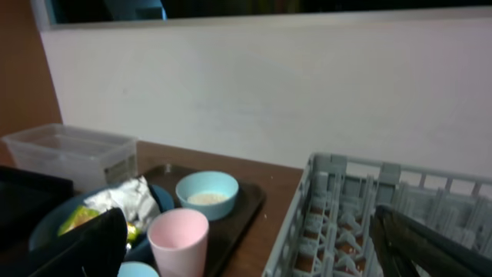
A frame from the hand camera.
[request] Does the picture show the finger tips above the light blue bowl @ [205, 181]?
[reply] No.
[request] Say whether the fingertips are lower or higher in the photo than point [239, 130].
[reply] The fingertips are lower in the photo.
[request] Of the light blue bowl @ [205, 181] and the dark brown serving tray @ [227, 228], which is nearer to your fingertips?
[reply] It would be the dark brown serving tray.
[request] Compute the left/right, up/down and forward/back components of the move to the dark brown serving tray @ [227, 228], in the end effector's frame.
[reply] It's 0.030 m to the left, 0.262 m down and 0.267 m forward in the gripper's frame.
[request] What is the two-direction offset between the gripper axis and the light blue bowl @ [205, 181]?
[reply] The alignment correction needed for the light blue bowl @ [205, 181] in the tool frame is 0.083 m to the left and 0.235 m down.
